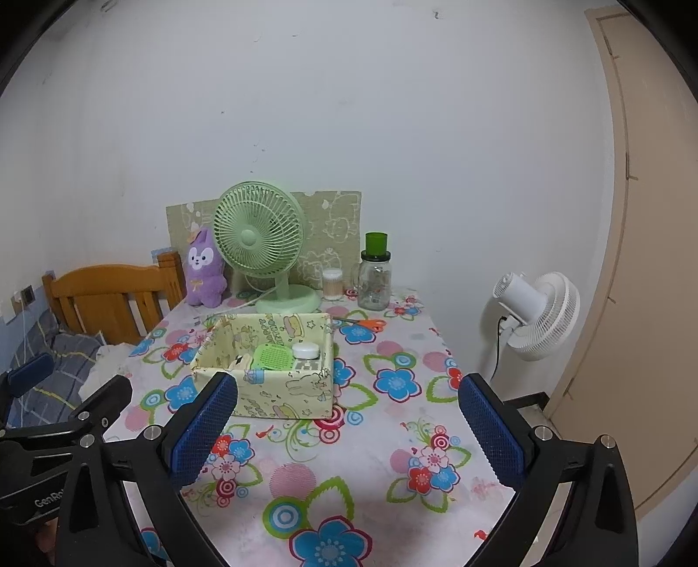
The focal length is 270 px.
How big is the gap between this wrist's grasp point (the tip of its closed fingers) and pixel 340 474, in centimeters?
23.9

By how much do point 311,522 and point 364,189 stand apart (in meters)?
0.723

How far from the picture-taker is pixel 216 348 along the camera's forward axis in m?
0.399

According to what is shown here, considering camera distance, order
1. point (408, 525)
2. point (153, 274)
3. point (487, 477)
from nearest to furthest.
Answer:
point (408, 525)
point (487, 477)
point (153, 274)

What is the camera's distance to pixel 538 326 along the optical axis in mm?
620

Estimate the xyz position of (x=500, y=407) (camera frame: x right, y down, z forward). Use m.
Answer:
(0.054, 0.038, 0.079)

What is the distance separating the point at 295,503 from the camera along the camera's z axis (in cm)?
24.4

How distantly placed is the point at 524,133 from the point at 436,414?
85.8 cm

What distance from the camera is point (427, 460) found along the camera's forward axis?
0.975ft

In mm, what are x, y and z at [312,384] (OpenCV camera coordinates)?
(-44, 109, 329)

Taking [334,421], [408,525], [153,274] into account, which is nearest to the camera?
[408,525]

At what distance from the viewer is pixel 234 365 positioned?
418 mm

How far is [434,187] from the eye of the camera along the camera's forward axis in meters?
0.687

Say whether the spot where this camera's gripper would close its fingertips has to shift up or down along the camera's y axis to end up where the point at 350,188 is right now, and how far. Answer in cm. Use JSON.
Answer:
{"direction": "up", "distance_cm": 33.6}

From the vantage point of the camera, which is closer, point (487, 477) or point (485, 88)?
point (487, 477)

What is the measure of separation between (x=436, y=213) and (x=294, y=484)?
28.78 inches

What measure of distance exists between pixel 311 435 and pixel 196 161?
755 millimetres

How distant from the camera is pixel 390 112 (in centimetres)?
59.1

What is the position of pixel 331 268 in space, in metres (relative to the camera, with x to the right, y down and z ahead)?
(-0.041, -0.086, 0.735)

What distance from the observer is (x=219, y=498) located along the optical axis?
234 millimetres

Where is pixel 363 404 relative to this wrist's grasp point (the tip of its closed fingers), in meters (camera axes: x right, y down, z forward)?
(0.024, 0.127, 0.268)

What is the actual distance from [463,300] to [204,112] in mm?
1003

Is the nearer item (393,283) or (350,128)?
(350,128)

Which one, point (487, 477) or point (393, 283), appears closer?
point (487, 477)

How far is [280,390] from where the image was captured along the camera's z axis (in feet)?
1.081

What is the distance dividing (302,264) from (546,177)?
34.42 inches

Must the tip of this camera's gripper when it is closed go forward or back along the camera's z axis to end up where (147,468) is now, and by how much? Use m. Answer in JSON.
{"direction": "back", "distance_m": 0.082}
